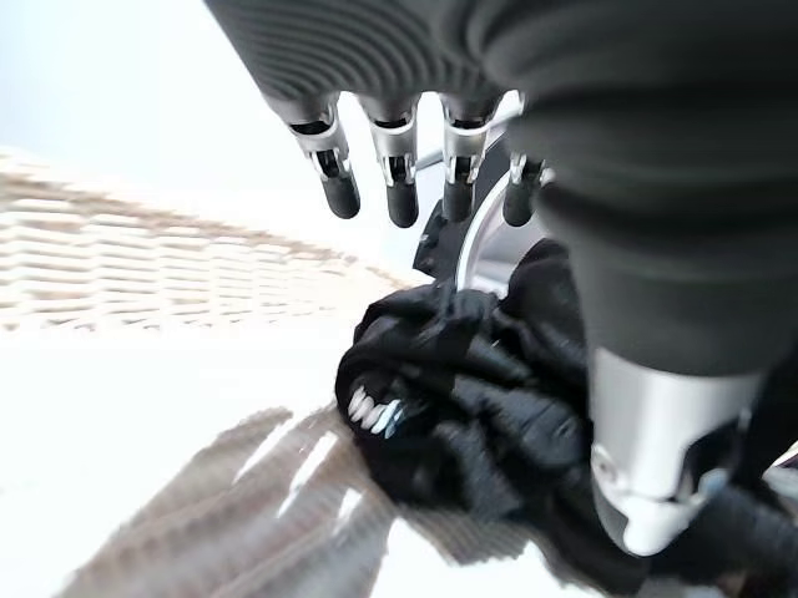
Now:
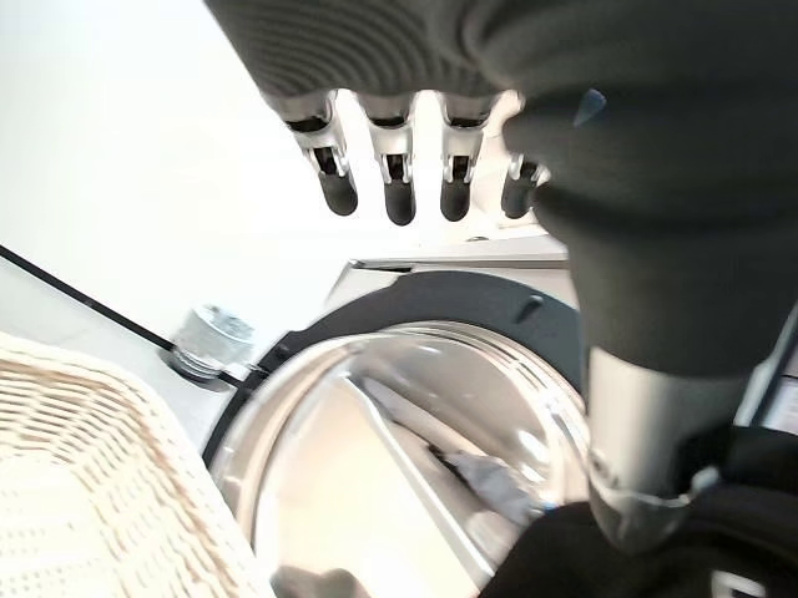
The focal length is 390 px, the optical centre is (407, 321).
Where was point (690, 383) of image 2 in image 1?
on the gripper
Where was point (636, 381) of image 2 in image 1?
on the gripper
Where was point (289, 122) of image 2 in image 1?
on the gripper
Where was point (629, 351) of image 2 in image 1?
on the gripper
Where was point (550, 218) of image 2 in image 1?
on the gripper
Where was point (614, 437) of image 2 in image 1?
on the gripper
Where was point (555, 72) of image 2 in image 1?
on the gripper
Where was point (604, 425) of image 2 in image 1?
on the gripper
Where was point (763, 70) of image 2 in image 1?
on the gripper
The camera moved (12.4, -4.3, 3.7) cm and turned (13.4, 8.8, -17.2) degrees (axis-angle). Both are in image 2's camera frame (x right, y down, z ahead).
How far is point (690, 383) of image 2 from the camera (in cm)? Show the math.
Match in image 1: it moves with the camera, so can't triangulate
Depth by eye ≈ 6.2 cm
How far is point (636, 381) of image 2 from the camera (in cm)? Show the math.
Match in image 1: it moves with the camera, so can't triangulate
Depth by eye ≈ 6.6 cm
